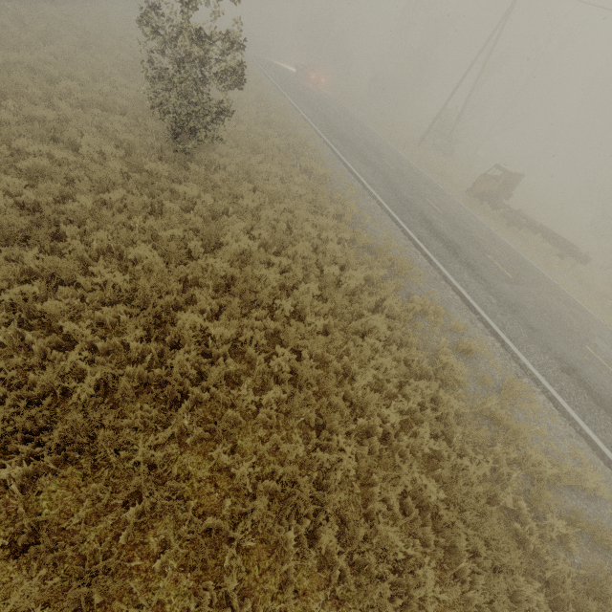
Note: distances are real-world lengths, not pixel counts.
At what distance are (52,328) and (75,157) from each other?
5.75 metres

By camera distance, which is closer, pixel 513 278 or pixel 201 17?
pixel 513 278

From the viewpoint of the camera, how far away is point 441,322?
8.88 meters

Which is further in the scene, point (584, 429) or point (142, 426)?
point (584, 429)

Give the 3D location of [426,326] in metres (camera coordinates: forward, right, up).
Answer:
(8.82, 3.49, -0.59)

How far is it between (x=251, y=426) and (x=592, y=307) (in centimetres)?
1675

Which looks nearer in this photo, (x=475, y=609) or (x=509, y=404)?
(x=475, y=609)

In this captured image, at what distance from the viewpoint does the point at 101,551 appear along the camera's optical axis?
3646 mm

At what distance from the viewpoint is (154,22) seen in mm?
9391

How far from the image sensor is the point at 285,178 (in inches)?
508

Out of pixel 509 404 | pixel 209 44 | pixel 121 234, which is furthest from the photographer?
pixel 209 44

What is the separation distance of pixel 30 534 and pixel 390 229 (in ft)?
42.2

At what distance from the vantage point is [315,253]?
969 centimetres

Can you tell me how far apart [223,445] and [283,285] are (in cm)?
429

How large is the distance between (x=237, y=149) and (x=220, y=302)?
9333mm

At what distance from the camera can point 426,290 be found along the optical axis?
33.7ft

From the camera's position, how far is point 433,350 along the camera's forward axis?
816 cm

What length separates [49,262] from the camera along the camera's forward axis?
592 cm

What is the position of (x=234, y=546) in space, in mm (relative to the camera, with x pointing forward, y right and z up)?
(3863, -899, -3036)

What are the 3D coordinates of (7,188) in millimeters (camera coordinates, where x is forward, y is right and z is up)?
(7031, -6866, 2692)

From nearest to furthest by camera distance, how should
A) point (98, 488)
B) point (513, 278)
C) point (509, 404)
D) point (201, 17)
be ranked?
1. point (98, 488)
2. point (509, 404)
3. point (513, 278)
4. point (201, 17)

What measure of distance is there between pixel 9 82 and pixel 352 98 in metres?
31.4
